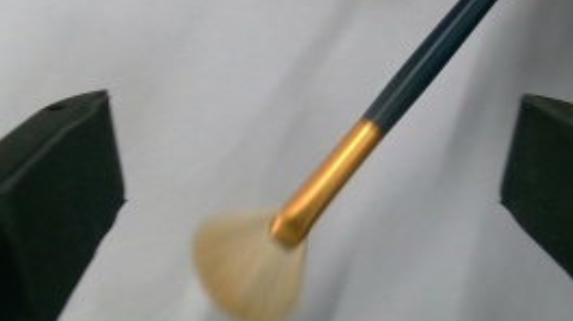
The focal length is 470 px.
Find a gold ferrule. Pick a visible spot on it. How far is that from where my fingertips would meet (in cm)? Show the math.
Where the fingertips would meet: at (307, 142), depth ~ 10.8 cm
Gold ferrule: at (300, 211), depth ~ 11.1 cm
Ahead = object depth - fingertip depth = 11.1 - 10.8 = 0.3 cm
Right of the fingertips ~ -0.1 cm
Down from the fingertips ~ 1.6 cm
Straight-line distance = sqrt(ahead**2 + right**2 + down**2) = sqrt(0.3**2 + (-0.1)**2 + 1.6**2) = 1.6 cm
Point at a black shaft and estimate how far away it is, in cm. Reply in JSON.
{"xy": [426, 63], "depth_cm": 11.5}
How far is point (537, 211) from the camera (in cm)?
8.9
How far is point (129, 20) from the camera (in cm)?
19.7
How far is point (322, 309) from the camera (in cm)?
16.1
